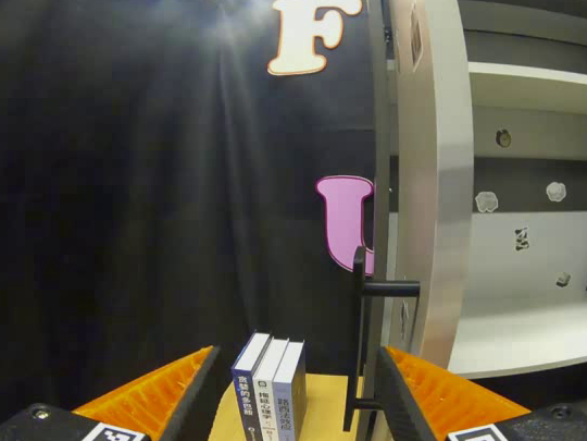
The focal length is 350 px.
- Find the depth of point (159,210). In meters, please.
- It's 0.699 m away.
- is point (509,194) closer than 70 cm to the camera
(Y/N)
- Y
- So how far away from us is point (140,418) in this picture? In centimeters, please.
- Roughly 8.4 cm.
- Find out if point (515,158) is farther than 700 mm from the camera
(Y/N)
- N
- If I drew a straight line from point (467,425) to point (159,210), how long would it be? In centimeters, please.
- Around 71.3 cm, point to point.
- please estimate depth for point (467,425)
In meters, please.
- 0.077 m.
